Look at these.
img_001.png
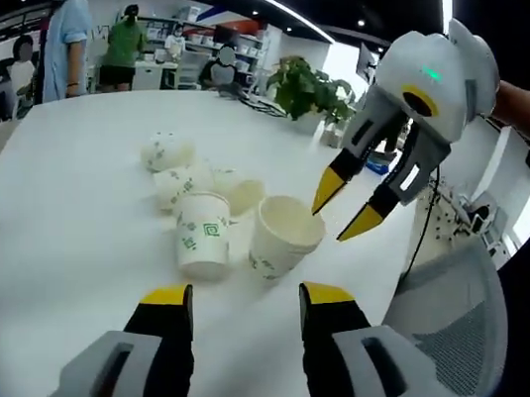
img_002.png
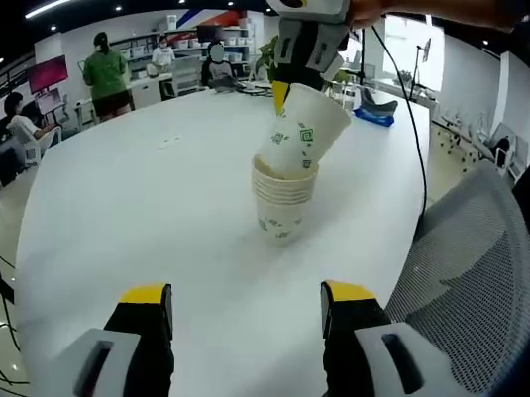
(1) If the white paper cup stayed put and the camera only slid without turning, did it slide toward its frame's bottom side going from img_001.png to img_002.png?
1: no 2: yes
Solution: 2: yes
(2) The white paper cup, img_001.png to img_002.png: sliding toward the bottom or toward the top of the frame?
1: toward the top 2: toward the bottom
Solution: 1: toward the top
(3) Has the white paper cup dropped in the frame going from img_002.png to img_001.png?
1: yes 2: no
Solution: 1: yes
